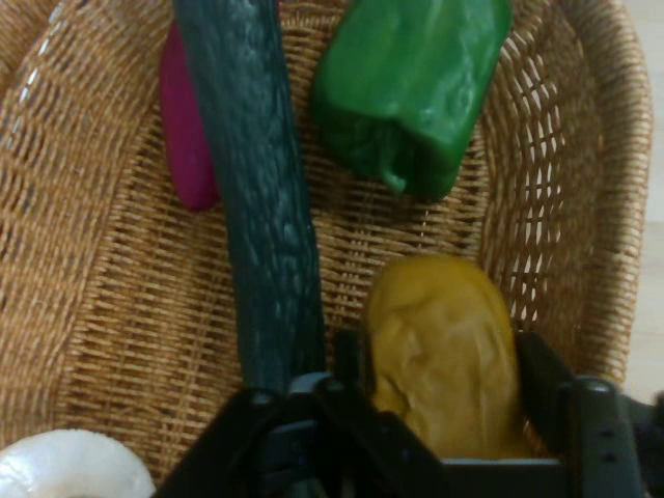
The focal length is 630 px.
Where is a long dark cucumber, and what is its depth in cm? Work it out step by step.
Pixel: (231, 36)
Opposite edges: (222, 197), (305, 181)
Size in pixels = √((305 - 222)² + (197 - 181)²) = 85 px
Real size ≈ 3.1 cm
Depth = focal length × real size / size in pixels = 630 × 3.1 / 85 = 23.0 cm
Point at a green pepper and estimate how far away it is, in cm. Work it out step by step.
Pixel: (405, 73)
Opposite edges: (325, 51), (481, 106)
Size in pixels = √((481 - 325)² + (106 - 51)²) = 165 px
Real size ≈ 6.3 cm
Depth = focal length × real size / size in pixels = 630 × 6.3 / 165 = 24.1 cm
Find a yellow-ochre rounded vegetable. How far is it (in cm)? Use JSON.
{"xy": [441, 336], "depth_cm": 15.9}
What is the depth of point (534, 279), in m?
0.246
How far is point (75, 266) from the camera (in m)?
0.298
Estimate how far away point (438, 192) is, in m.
0.258
